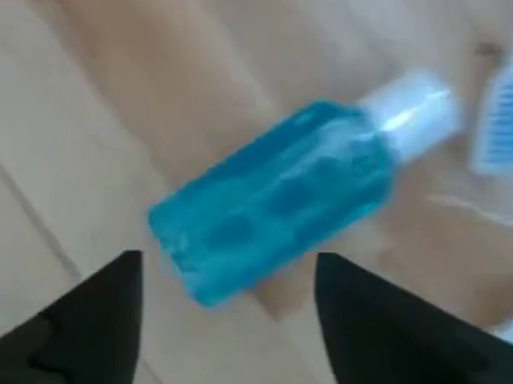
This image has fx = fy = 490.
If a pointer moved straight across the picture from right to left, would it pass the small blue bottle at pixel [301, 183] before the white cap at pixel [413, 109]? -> no
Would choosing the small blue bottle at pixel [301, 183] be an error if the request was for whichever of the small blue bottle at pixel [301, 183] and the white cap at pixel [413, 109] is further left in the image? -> no
